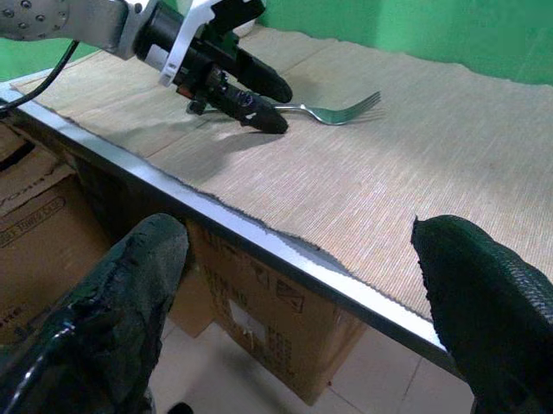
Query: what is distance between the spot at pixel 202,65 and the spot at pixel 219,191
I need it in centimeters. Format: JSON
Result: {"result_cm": 10.1}
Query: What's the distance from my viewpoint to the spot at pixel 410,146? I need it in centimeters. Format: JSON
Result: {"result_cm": 29.5}
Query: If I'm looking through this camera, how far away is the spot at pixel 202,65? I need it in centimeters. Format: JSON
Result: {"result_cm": 27.2}
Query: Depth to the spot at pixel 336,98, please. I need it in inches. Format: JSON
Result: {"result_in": 14.1}
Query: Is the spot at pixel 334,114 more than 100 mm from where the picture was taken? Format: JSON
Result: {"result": true}
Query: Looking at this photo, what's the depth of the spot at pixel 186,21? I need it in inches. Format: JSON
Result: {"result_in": 9.9}
